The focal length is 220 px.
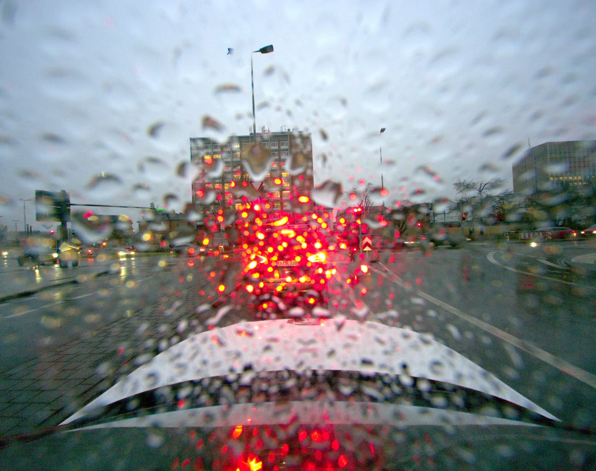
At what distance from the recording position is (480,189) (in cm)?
4606

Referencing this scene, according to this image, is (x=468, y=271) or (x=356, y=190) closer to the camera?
(x=468, y=271)

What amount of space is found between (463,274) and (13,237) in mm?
83377

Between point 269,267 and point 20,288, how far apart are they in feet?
34.3

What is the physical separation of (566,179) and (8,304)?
73.0m

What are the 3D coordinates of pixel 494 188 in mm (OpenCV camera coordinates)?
(38117, -8979, 44229)

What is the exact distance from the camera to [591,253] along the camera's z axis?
10.9 meters

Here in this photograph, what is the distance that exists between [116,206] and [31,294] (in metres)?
17.3

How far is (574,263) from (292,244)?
38.9 ft

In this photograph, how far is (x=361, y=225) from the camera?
41.2ft

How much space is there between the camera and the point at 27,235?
52392 mm

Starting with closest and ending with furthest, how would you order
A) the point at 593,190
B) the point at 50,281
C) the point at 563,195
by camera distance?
the point at 50,281
the point at 563,195
the point at 593,190

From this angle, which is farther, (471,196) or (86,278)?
(471,196)

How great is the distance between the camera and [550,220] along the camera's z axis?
166 ft

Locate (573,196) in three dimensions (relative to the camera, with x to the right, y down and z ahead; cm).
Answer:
(5416, -745, 4452)

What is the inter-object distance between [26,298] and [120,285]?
2.27 metres

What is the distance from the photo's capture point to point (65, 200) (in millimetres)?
18214

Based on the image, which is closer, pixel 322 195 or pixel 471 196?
pixel 322 195

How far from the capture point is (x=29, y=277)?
12.1 metres

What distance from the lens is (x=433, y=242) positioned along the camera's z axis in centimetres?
2028

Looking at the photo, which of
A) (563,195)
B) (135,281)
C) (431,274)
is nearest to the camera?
(431,274)

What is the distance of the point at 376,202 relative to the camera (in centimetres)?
1224

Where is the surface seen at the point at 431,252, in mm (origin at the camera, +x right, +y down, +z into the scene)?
(8554, 1218, 14745)
